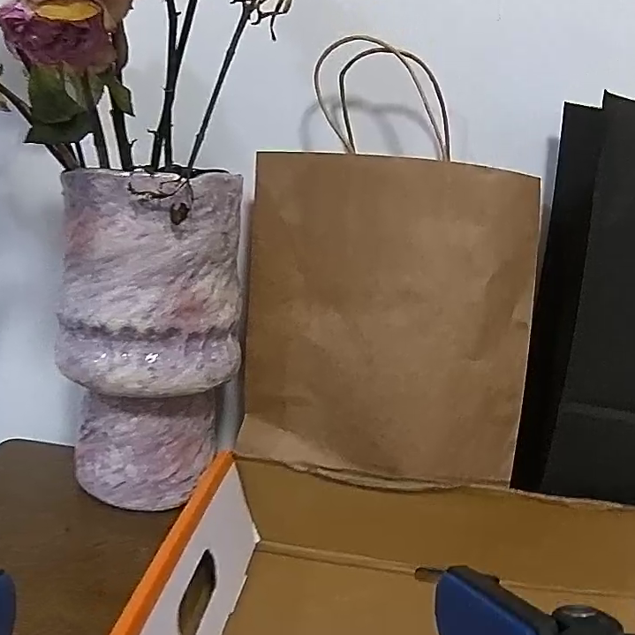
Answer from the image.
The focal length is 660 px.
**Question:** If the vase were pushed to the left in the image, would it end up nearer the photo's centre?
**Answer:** No

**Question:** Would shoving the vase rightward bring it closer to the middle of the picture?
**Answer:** Yes

